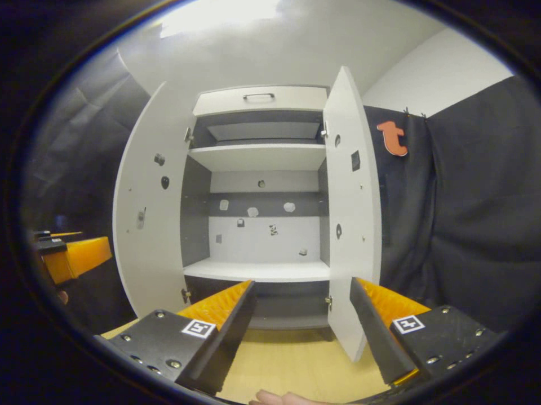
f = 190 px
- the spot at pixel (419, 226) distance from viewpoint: 0.754 meters
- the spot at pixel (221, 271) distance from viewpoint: 0.525 meters
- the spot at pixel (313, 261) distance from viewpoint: 0.711 meters
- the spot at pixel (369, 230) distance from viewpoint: 0.242 meters
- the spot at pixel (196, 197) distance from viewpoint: 0.663 meters
